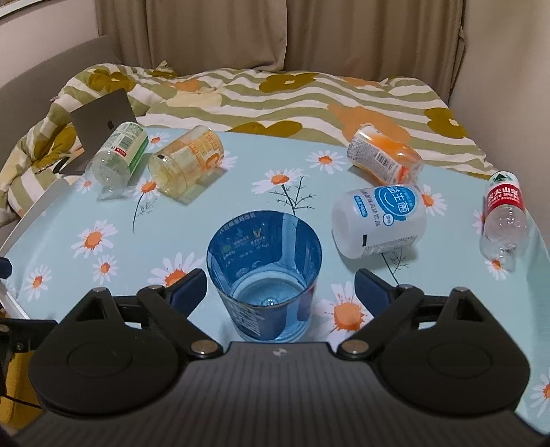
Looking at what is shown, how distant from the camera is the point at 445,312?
0.066 meters

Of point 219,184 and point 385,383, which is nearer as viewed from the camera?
point 385,383

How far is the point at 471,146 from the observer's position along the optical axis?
68.1cm

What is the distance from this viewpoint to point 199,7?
3.445ft

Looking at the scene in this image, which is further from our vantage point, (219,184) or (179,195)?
(219,184)

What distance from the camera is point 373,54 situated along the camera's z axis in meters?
1.168

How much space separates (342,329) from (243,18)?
1.443 meters

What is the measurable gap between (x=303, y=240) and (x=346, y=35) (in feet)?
4.604

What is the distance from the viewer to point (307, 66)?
1283mm

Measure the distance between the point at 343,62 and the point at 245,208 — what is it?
1.321 meters

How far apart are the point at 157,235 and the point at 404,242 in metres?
0.247

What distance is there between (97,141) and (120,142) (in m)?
0.498

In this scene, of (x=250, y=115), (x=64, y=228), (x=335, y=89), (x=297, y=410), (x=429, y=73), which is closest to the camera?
(x=297, y=410)

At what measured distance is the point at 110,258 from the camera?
230 millimetres

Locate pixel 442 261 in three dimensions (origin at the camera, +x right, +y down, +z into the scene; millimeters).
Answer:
(172, 51, 226)

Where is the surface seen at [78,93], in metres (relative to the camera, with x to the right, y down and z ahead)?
(-0.874, -0.524, 0.773)

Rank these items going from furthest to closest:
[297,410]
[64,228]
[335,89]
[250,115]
[335,89] → [250,115] → [64,228] → [297,410]

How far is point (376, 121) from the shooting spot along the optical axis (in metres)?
0.808

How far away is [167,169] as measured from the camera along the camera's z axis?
0.258 metres

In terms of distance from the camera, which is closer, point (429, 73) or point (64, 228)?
point (64, 228)

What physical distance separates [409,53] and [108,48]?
1.867 metres

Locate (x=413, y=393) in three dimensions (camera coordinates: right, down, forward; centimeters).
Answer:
(2.7, 3.7, 3.7)

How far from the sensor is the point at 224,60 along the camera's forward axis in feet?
4.142
